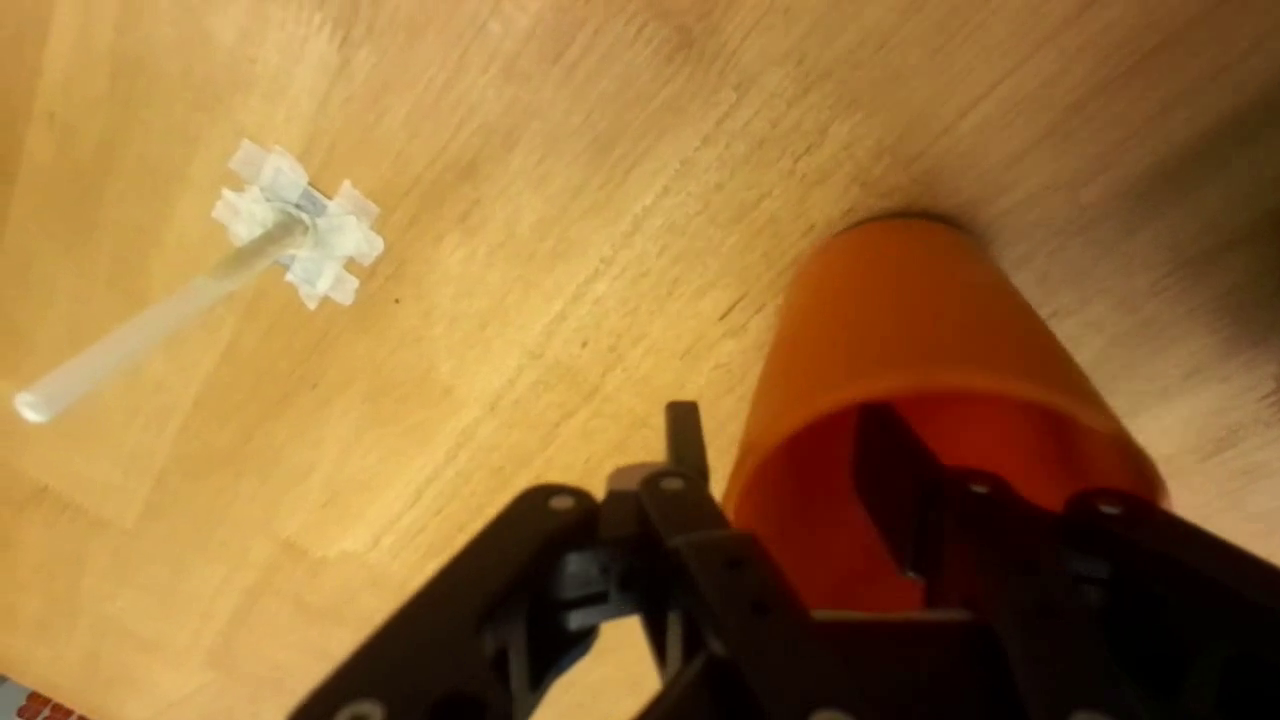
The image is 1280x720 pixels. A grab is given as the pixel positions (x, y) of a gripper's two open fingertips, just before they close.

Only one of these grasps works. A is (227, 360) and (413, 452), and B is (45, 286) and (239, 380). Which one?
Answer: B

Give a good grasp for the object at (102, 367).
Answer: [[75, 292], [198, 383]]

